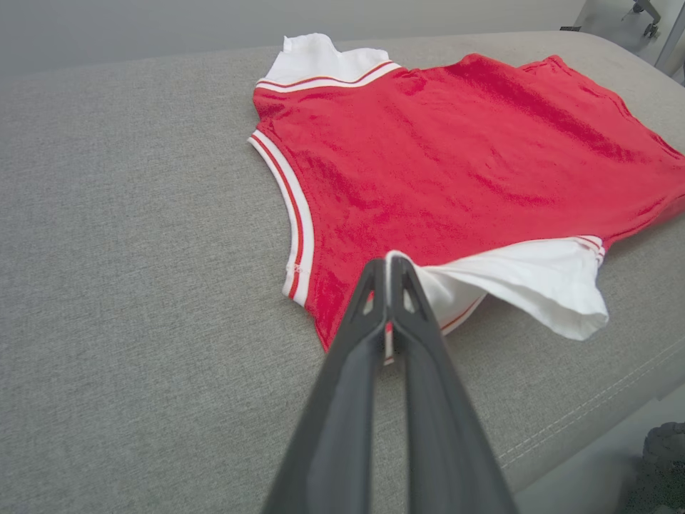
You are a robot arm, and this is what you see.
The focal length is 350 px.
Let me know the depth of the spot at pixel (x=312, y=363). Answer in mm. Its depth is about 216 mm.
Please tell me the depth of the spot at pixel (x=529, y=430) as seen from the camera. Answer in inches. Looks like 8.5 in.
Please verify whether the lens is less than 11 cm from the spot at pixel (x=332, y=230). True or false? False
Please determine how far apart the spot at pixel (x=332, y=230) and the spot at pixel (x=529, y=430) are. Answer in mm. My estimate is 187 mm.
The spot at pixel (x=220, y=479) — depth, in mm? Depth: 187 mm.
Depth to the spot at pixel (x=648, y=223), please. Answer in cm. The depth is 27.6 cm.
